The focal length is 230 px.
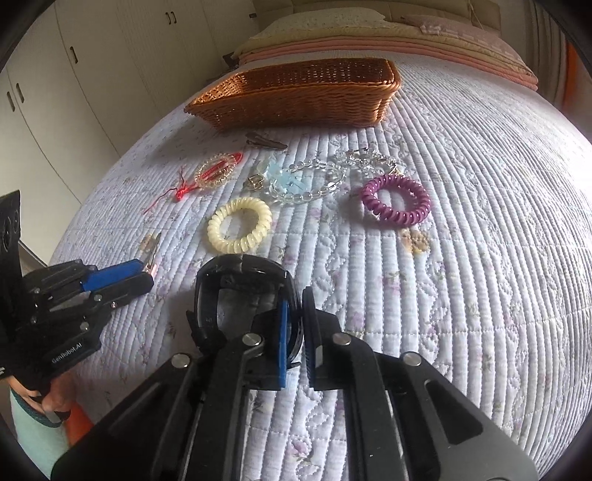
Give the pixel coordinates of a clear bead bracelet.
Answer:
[307,185]

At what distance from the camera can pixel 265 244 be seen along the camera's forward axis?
16.6 centimetres

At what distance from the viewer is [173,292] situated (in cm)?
15.5

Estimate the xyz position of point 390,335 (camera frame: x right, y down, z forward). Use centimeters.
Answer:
(5.3, 5.2, 11.1)

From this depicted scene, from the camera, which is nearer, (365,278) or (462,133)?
(365,278)

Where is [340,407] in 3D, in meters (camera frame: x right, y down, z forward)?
(0.024, 0.089, 0.095)

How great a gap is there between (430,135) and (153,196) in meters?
0.35

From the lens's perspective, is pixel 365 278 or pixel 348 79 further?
pixel 348 79

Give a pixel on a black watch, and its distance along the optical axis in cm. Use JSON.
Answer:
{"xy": [244, 292], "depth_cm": 14.0}

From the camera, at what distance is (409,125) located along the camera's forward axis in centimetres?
23.5

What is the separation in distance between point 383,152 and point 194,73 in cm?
184.6

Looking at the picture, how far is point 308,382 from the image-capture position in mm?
107

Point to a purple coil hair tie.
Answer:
(395,202)

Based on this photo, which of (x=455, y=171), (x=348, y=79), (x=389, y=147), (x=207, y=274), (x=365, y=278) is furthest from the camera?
(x=348, y=79)

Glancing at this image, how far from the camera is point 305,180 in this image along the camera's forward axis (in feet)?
0.66

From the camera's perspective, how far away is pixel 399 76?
19.1 centimetres

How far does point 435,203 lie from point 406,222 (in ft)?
0.14

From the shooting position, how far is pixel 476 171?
16.9cm

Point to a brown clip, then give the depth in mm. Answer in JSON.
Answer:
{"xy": [266, 142], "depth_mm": 244}

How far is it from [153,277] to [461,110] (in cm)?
47.4

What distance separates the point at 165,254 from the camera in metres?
0.18
